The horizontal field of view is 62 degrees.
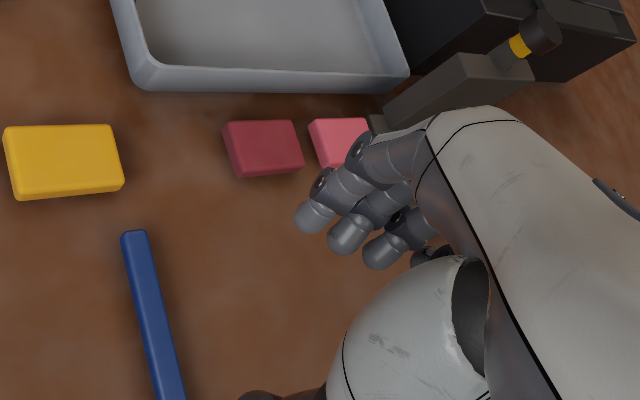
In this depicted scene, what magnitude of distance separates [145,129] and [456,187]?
234 mm

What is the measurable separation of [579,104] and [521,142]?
0.633 m

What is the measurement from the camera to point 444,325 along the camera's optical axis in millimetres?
95

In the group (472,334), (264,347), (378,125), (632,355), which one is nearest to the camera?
(632,355)

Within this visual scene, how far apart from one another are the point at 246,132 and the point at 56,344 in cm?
15.8

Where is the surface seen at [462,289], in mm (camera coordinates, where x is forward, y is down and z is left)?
(97, 16, -26)

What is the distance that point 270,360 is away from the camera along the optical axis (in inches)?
11.82

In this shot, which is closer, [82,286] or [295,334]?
[82,286]

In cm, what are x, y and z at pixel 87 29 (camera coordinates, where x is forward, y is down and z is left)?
(30.7, -9.8, 13.3)

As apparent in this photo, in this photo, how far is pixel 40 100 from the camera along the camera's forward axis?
27.6 cm

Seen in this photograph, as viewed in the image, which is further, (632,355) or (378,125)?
(378,125)

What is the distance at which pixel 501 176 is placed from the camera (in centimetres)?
10.5

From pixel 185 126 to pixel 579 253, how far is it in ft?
0.900

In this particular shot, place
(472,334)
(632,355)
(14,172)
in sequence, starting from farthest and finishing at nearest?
(14,172), (472,334), (632,355)

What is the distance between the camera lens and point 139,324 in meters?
0.262

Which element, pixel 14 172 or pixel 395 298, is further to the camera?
pixel 14 172

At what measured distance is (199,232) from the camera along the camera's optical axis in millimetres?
303

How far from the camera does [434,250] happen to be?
0.718 ft

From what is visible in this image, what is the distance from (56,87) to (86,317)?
123 mm

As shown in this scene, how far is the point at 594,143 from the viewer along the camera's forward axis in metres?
0.656

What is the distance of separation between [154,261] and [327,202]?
0.411 feet

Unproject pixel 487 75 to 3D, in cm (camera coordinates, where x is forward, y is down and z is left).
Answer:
(37.0, -8.6, -11.6)

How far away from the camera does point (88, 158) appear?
267 mm
